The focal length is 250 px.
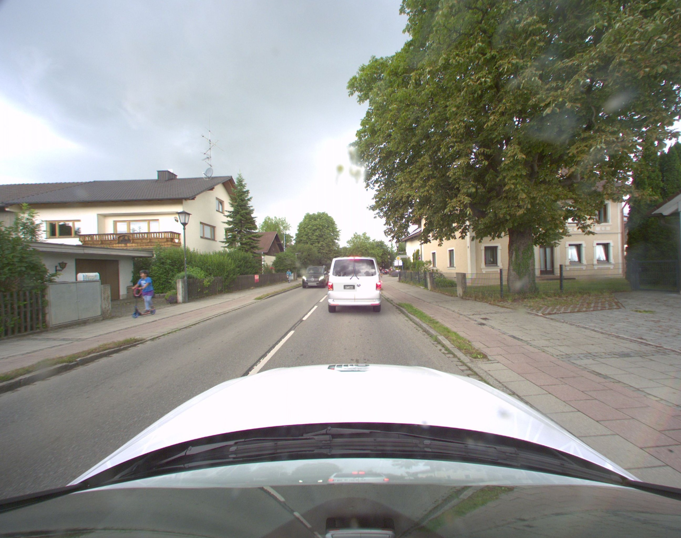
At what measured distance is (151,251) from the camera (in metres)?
18.9

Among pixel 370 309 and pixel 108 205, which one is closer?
pixel 370 309

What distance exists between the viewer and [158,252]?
16089 mm

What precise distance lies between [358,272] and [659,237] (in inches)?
521

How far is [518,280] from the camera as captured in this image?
971cm

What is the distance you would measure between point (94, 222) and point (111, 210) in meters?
1.59

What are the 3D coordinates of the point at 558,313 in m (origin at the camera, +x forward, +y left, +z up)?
(6.70, -5.60, -1.19)

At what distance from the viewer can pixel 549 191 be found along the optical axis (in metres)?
7.28

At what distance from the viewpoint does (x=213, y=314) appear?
359 inches

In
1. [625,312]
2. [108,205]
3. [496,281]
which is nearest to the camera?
[625,312]

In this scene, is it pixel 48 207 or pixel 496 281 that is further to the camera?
pixel 48 207

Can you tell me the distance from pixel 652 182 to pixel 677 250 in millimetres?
6177

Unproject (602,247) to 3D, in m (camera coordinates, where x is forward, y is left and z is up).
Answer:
(18.20, -18.36, 1.42)

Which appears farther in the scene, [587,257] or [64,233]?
[64,233]

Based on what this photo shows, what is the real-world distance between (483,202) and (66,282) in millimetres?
15985

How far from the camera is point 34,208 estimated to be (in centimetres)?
1901

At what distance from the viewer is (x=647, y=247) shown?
1121 cm

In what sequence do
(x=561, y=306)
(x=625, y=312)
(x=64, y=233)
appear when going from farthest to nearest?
(x=64, y=233) > (x=561, y=306) > (x=625, y=312)

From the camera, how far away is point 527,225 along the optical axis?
27.9ft

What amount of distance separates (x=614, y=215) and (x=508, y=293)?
52.9ft

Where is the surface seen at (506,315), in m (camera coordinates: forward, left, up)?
(6.99, -4.41, -1.29)

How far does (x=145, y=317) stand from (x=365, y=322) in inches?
288

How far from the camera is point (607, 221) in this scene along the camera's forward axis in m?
18.0
